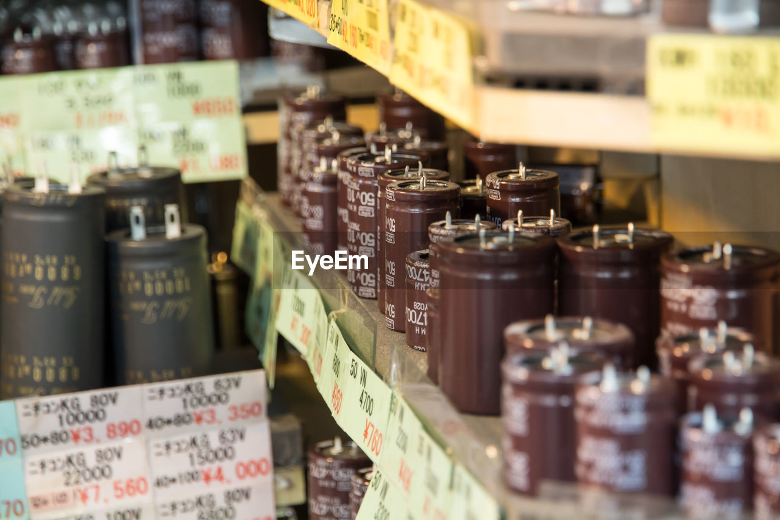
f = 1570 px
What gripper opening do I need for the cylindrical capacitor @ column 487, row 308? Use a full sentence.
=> The true width of the cylindrical capacitor @ column 487, row 308 is 1.1 in.
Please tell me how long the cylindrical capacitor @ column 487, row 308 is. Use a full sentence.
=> Measured end to end, the cylindrical capacitor @ column 487, row 308 is approximately 1.9 in.
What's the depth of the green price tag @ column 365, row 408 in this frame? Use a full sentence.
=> The z-distance from the camera to the green price tag @ column 365, row 408 is 18.1 in.
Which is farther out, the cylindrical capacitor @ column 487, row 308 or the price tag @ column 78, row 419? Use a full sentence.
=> Between the cylindrical capacitor @ column 487, row 308 and the price tag @ column 78, row 419, the greater distance from the camera belongs to the price tag.
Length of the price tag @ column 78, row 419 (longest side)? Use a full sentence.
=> The overall length of the price tag @ column 78, row 419 works out to 1.7 in.
